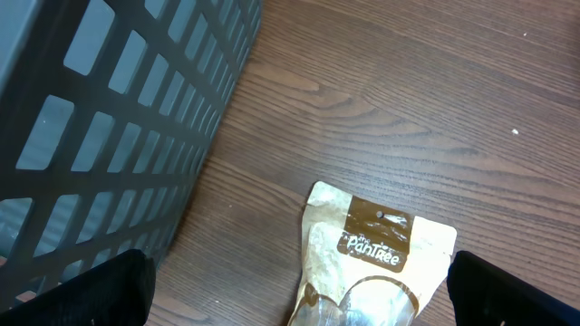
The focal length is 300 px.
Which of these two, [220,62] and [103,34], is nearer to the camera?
[103,34]

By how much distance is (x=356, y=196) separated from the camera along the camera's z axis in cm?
32.4

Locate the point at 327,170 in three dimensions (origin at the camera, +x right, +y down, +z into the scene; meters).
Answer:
(0.040, 0.007, 0.328)

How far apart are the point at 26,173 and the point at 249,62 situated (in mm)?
274

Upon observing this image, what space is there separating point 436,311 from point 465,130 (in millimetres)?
199

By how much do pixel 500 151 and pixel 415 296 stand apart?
7.23 inches

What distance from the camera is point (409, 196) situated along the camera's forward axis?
0.322 m

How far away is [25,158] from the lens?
96mm

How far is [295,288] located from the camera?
1.047ft

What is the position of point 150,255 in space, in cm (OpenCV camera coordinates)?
(-12.2, 8.0, 25.3)

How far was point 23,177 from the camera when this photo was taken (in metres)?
0.097

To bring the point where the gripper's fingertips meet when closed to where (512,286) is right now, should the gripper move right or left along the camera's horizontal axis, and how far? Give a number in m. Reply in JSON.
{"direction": "right", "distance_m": 0.053}

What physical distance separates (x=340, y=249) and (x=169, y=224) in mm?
170

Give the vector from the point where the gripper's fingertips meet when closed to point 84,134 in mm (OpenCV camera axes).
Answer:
(-81, -45, 21)

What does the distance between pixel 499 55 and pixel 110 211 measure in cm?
40.5

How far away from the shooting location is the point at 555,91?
1.066ft

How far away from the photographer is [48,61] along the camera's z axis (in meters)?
0.089

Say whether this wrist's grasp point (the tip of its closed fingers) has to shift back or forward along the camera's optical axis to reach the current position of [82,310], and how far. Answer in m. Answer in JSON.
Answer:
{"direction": "back", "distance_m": 0.029}

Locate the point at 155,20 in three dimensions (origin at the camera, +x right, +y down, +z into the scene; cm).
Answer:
(-6.2, -6.5, 13.2)

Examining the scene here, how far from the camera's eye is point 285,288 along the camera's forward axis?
32.0cm

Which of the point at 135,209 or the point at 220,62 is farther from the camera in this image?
the point at 220,62

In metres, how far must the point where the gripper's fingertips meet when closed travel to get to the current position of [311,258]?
0.212

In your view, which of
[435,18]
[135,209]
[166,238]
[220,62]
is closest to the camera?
[135,209]

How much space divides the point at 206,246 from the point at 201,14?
24.1 cm

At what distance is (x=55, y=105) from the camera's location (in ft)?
0.323

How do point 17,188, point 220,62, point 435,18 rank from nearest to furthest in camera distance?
point 17,188 < point 220,62 < point 435,18

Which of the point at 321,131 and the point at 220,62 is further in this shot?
the point at 321,131
